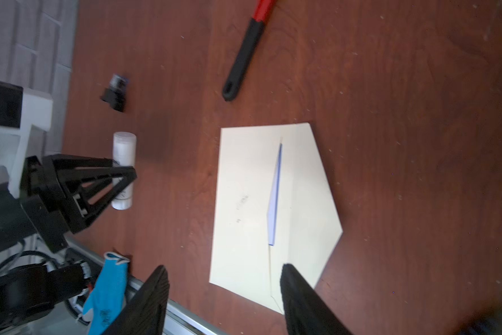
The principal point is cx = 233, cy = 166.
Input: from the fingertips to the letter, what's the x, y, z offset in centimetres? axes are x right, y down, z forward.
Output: (6.7, -0.9, 15.5)
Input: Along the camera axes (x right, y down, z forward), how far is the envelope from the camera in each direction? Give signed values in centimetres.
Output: (3.1, 2.2, 27.2)
